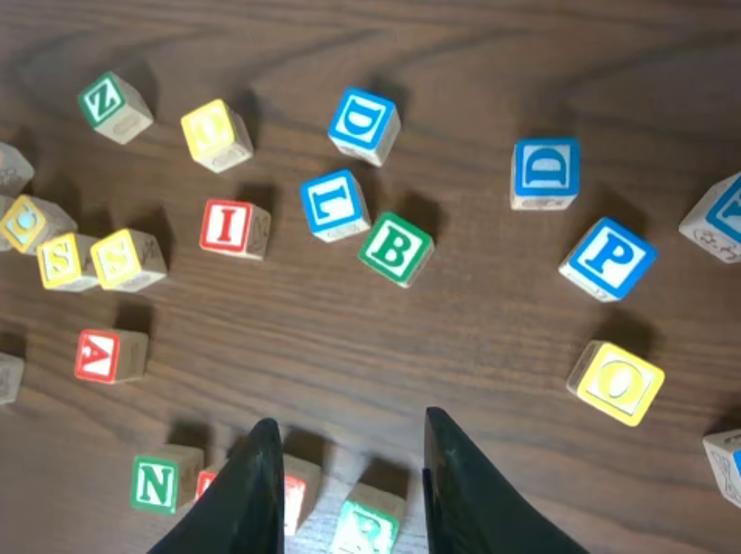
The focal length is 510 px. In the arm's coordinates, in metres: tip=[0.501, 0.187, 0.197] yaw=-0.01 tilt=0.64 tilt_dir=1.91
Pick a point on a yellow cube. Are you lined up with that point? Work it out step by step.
Yellow cube: at (614, 382)
Where the gripper would land if it went straight down: (426, 390)
Error right in the image ≈ 0.091 m
Error up in the image ≈ 0.007 m
Image right, in the arm's axes = (cos(yaw), sin(yaw)) = (cos(-0.01), sin(-0.01)) = (1.000, -0.010)
Image up, in the arm's axes = (-sin(yaw), cos(yaw)) = (0.010, 1.000)
Move = error right × image right + error up × image up = 0.091 × (1.000, -0.010) + 0.007 × (0.010, 1.000) = (0.091, 0.006) m
Target = tip + move = (0.501, 0.187) + (0.091, 0.006) = (0.592, 0.193) m
Length of the move = √(0.091² + 0.006²) = 0.091 m
Lined up (within 0.02 m)? 0.091 ≥ 0.02, so no
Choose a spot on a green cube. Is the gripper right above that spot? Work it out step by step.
Green cube: at (396, 250)
Where the gripper would land if it went straight down: (426, 390)
Error right in the image ≈ -0.011 m
Error up in the image ≈ 0.074 m
Image right, in the arm's axes = (cos(yaw), sin(yaw)) = (cos(-0.01), sin(-0.01)) = (1.000, -0.010)
Image up, in the arm's axes = (-sin(yaw), cos(yaw)) = (0.010, 1.000)
Move = error right × image right + error up × image up = -0.011 × (1.000, -0.010) + 0.074 × (0.010, 1.000) = (-0.010, 0.074) m
Target = tip + move = (0.501, 0.187) + (-0.010, 0.074) = (0.491, 0.261) m
Length of the move = √((-0.010)² + 0.074²) = 0.075 m
Lined up (within 0.02 m)? 0.075 ≥ 0.02, so no
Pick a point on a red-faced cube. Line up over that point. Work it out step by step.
Red-faced cube: at (238, 221)
Where the gripper would land if it went straight down: (426, 390)
Error right in the image ≈ -0.103 m
Error up in the image ≈ 0.096 m
Image right, in the arm's axes = (cos(yaw), sin(yaw)) = (cos(-0.01), sin(-0.01)) = (1.000, -0.010)
Image up, in the arm's axes = (-sin(yaw), cos(yaw)) = (0.010, 1.000)
Move = error right × image right + error up × image up = -0.103 × (1.000, -0.010) + 0.096 × (0.010, 1.000) = (-0.102, 0.097) m
Target = tip + move = (0.501, 0.187) + (-0.102, 0.097) = (0.399, 0.284) m
Length of the move = √((-0.102)² + 0.097²) = 0.141 m
Lined up to begin with (within 0.02 m)? 0.141 ≥ 0.02, so no
